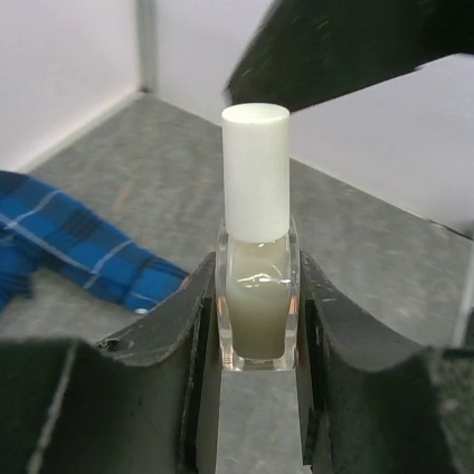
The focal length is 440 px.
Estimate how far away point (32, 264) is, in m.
0.58
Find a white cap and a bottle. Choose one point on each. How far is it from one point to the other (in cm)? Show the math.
White cap: at (255, 128), depth ≈ 9.6 cm
Bottle: at (257, 245), depth ≈ 10.8 cm
Gap in the image plane ≈ 2.7 cm
Depth gap = 10.8 - 9.6 = 1.2 cm
Distance = √(gap in the image plane² + depth gap²) = √(2.7² + 1.2²) = 3.0 cm
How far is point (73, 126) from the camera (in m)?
0.80
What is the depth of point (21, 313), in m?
0.55
